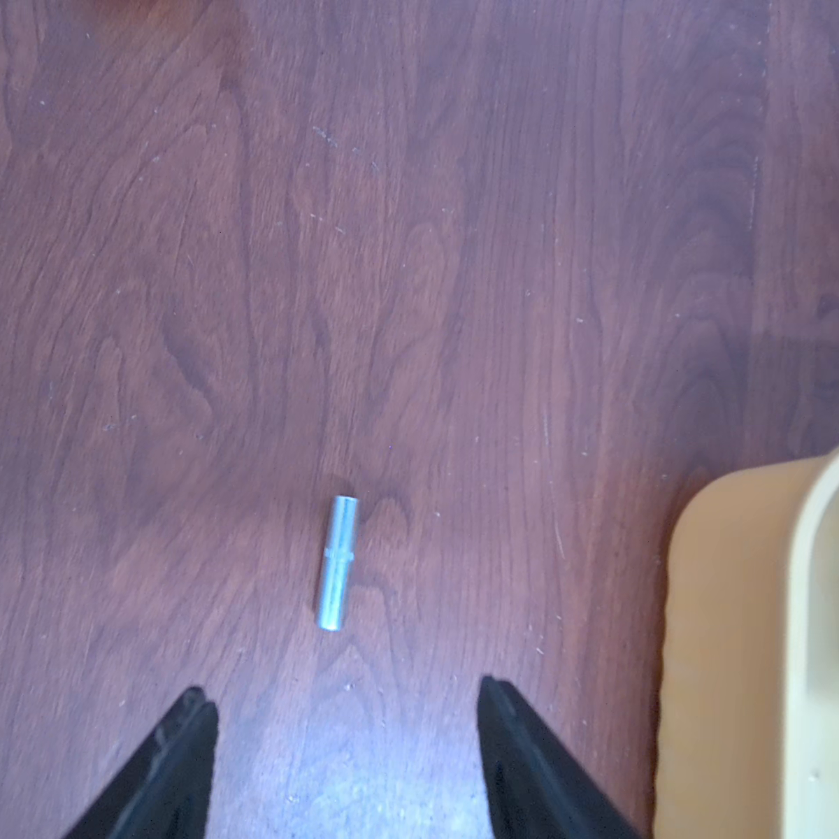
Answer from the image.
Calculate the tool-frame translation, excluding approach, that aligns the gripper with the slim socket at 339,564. left: 0.6 centimetres and down: 3.7 centimetres
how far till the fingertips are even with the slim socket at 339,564 7.4 centimetres
